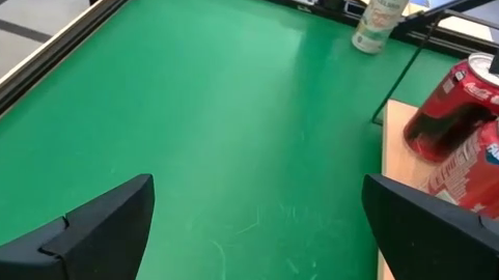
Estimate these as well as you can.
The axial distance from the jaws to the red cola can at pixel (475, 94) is 0.223 m.
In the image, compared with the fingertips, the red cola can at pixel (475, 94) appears higher.
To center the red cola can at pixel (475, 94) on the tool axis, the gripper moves 0.232 m to the right and 0.023 m down.
